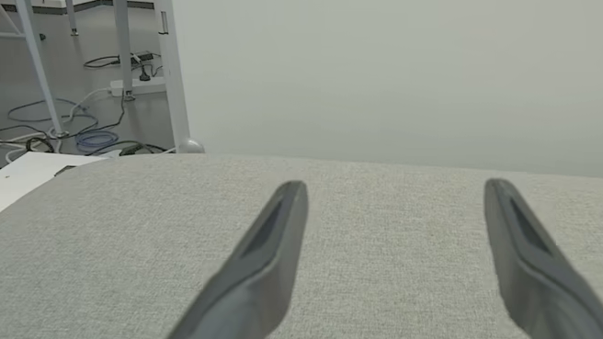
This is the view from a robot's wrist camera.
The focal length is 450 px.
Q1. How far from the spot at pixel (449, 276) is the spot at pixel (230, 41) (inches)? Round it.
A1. 21 in

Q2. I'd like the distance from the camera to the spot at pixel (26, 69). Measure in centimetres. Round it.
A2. 203 cm

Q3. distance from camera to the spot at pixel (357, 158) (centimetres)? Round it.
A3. 76 cm

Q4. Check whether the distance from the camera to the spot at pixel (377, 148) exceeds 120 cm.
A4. no

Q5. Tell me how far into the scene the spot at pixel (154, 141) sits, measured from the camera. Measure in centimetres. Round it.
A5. 145 cm

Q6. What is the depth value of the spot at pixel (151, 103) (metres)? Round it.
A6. 1.72 m

